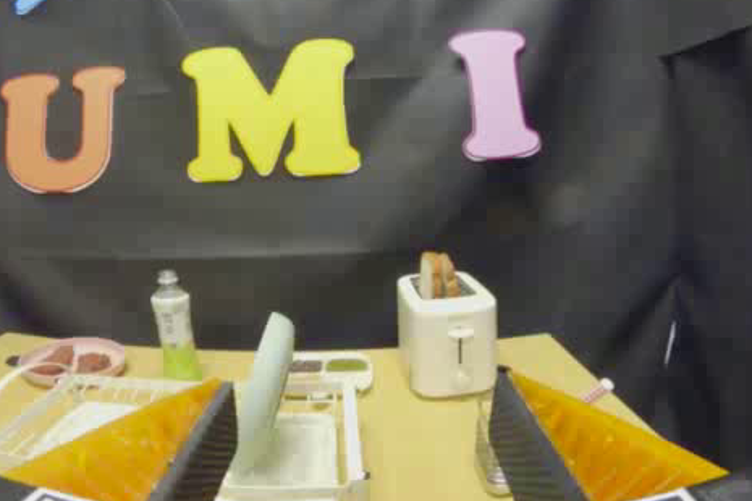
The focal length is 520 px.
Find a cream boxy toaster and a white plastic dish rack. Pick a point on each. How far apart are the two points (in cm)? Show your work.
Cream boxy toaster: pixel (450, 335), depth ≈ 68.4 cm
White plastic dish rack: pixel (312, 469), depth ≈ 48.7 cm
Gap across the image ≈ 21.0 cm
Depth gap = 68.4 - 48.7 = 19.7 cm
Distance = √(gap across the image² + depth gap²) = √(21.0² + 19.7²) = 28.8 cm
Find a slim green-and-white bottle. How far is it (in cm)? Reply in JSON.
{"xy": [173, 327], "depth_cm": 75.8}
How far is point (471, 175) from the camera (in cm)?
105.6
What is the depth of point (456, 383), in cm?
68.3
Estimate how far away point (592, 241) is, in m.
1.052
